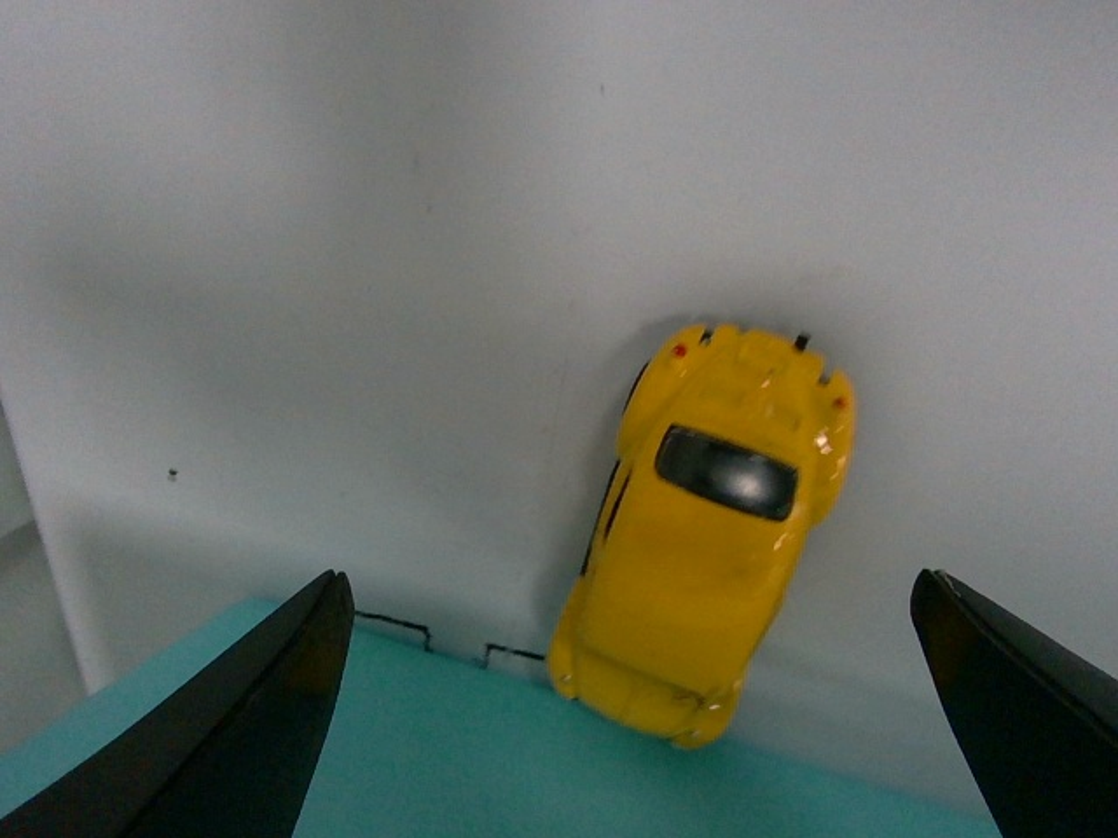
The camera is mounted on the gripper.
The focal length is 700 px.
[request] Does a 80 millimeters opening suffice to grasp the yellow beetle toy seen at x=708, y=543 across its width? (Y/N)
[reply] Y.
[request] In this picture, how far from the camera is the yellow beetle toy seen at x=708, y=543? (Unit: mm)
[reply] Looks like 123 millimeters.
